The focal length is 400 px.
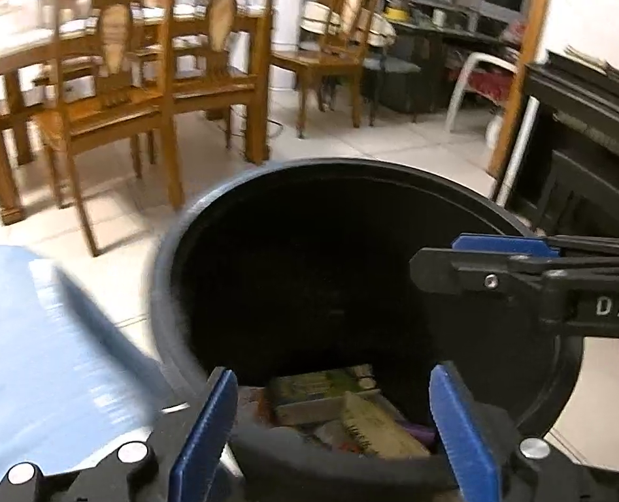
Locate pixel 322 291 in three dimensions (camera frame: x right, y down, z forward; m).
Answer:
(0.012, 0.039, 0.383)

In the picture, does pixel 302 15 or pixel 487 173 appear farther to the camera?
pixel 302 15

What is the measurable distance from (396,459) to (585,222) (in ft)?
5.516

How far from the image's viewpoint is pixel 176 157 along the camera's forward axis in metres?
1.508

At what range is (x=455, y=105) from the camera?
2.703 metres

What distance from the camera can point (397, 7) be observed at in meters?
2.661

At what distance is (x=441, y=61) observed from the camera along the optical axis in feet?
9.191

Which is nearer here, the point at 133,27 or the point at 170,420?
the point at 170,420

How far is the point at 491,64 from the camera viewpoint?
8.501 feet

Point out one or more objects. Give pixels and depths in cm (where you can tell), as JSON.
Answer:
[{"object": "green Doublemint pack", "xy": [323, 390], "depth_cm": 38.4}, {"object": "black piano", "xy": [559, 145]}, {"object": "black round trash bin", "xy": [225, 230], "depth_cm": 29.6}]

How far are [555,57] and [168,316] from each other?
172.7cm

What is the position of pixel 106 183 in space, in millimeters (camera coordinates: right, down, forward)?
(-1013, -347, 1803)

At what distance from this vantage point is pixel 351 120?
2.732 meters

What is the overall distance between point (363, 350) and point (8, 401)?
341mm

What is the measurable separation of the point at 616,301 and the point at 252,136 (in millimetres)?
1972

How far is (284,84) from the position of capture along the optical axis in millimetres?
3212

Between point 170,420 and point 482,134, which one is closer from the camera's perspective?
point 170,420

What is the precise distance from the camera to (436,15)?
10.159 ft
